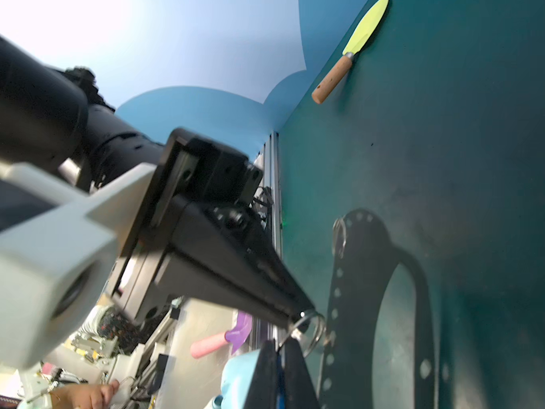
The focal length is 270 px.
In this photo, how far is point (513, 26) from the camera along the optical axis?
20.7 cm

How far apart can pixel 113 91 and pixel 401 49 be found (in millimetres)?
651

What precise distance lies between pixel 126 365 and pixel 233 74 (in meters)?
0.916

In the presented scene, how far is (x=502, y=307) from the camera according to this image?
14.7 centimetres

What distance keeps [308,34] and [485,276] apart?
0.569m

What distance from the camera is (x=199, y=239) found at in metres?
0.128

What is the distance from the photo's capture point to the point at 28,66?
0.124 meters

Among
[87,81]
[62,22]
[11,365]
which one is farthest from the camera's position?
[62,22]

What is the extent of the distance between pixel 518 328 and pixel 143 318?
0.637 feet

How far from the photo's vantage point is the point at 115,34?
58.4 centimetres

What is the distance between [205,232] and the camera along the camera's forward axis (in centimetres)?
12.6

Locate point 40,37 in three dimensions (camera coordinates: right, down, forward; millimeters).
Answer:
(-512, -346, 595)

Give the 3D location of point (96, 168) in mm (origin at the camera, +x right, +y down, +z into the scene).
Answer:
(-105, -21, 162)

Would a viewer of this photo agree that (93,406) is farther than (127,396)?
No

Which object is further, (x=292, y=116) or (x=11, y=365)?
(x=292, y=116)

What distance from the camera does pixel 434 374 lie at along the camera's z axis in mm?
164

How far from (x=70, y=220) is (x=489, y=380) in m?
0.201

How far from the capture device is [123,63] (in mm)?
621

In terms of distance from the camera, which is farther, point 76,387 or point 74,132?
point 76,387

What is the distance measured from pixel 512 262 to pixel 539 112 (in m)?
0.094

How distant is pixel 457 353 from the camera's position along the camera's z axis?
0.158 meters

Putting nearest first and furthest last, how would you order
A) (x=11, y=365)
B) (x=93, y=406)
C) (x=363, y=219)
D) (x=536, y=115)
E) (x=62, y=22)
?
(x=11, y=365) → (x=536, y=115) → (x=363, y=219) → (x=62, y=22) → (x=93, y=406)

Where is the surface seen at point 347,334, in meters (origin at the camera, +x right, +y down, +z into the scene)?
(0.066, 0.104, 0.234)
